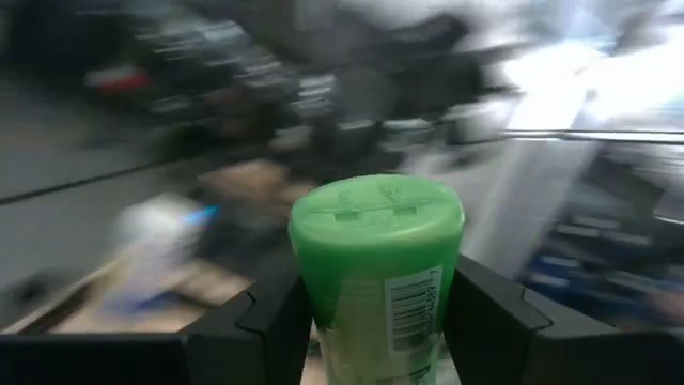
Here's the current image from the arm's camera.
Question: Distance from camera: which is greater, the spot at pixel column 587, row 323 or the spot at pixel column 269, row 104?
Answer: That would be the spot at pixel column 269, row 104.

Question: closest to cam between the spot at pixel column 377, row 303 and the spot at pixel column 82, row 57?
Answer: Closer: the spot at pixel column 377, row 303

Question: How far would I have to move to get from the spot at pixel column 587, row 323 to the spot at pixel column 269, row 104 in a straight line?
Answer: Roughly 12.7 ft in a straight line.

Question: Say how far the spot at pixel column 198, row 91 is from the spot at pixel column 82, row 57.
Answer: approx 3.9 ft

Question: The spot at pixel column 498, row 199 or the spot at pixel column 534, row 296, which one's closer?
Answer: The spot at pixel column 534, row 296, by the look of it.

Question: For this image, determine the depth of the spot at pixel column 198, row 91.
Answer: Looks like 12.0 ft.

